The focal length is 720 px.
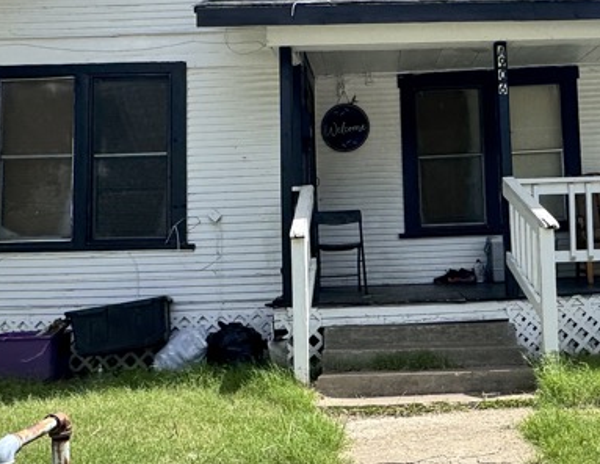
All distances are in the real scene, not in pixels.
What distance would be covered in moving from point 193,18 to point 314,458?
5761mm

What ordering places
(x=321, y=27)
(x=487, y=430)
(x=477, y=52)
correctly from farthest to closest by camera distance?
(x=477, y=52) > (x=321, y=27) > (x=487, y=430)

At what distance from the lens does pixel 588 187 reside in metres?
6.78

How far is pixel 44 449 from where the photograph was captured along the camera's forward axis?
4463mm

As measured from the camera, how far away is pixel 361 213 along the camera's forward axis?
28.1 ft

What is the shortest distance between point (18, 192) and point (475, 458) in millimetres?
6157

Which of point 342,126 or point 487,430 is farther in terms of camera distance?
point 342,126

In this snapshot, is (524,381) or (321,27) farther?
(321,27)

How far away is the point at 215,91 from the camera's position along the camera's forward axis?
8.12 metres

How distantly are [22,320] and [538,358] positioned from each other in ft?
17.8

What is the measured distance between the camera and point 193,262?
806 cm

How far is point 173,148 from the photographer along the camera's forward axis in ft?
26.6

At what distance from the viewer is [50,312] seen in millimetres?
8150

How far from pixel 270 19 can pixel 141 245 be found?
2866 millimetres

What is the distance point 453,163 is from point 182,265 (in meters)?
3.48

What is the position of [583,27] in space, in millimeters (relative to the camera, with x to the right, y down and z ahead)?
(2784, -2010, 6808)

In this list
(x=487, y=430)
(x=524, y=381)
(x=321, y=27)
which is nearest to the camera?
(x=487, y=430)

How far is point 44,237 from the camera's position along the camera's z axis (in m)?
8.29

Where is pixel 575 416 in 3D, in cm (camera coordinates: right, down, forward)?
(181, 121, 461)

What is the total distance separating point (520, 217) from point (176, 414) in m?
3.60

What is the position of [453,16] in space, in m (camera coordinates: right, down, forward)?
(1.46, -2.04, 6.69)

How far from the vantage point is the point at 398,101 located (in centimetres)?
888

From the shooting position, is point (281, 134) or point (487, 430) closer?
point (487, 430)
